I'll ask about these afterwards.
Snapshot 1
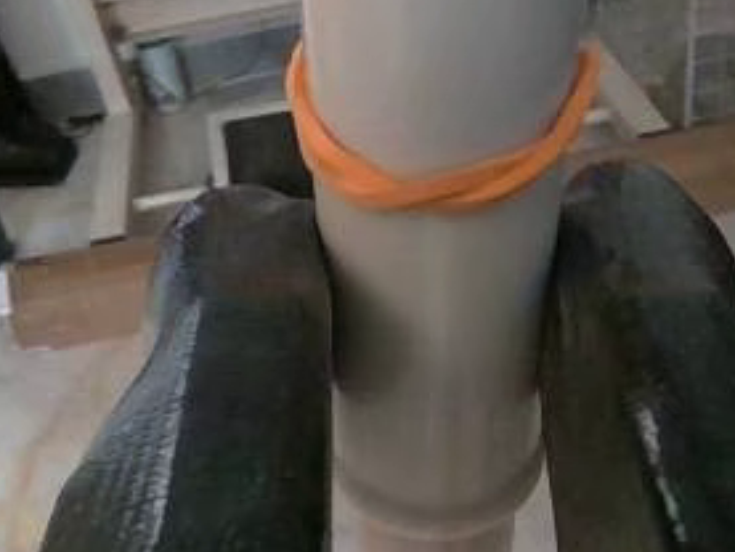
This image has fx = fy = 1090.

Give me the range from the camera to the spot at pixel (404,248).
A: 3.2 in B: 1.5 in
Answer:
A
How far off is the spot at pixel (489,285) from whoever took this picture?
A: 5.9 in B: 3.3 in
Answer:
B
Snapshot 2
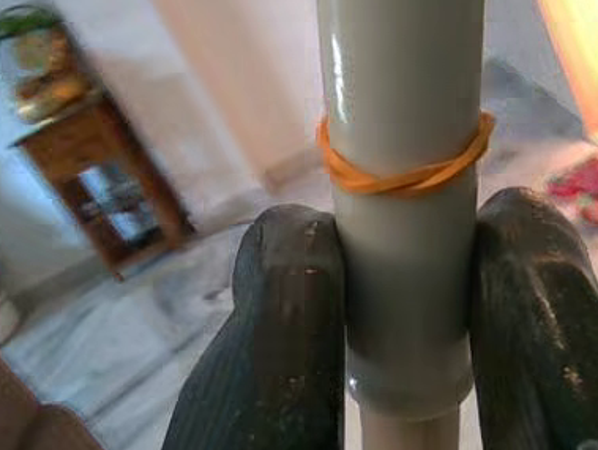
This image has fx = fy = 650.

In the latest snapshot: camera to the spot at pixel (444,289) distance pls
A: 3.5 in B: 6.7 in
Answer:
A
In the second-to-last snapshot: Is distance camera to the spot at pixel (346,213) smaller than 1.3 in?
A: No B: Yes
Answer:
A
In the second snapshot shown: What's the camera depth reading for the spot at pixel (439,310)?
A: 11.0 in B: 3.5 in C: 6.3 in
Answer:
B
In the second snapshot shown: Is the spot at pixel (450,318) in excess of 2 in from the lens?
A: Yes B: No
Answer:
A
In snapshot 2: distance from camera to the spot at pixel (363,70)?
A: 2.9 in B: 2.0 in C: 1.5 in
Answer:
A
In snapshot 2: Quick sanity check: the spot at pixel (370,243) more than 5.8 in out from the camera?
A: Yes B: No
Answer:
B
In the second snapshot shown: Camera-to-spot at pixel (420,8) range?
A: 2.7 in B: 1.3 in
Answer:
A
